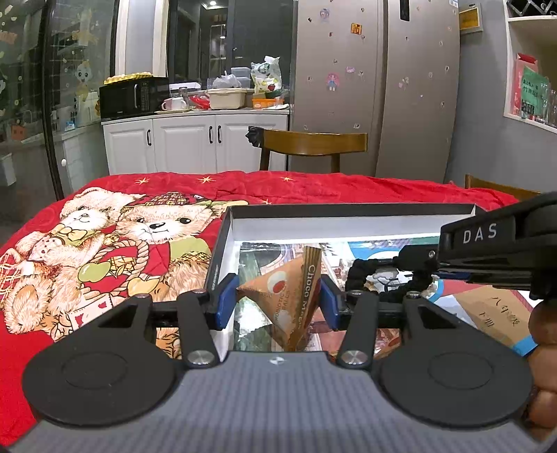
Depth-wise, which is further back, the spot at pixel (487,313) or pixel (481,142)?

pixel (481,142)

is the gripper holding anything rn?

Yes, it's got a small shiny brown-orange triangular packet between its fingers.

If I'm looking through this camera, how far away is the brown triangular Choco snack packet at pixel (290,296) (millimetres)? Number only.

131

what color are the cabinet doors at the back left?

They're white.

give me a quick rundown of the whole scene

A black gripper is over an open box with printed items in it, on a table covered in red bear-print fabric. A person's hand is visible at the right edge. Behind the table there's a wooden chair, a low cabinet with stuff on top and a large grey fridge-like unit.

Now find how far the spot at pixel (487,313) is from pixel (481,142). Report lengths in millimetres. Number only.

1330

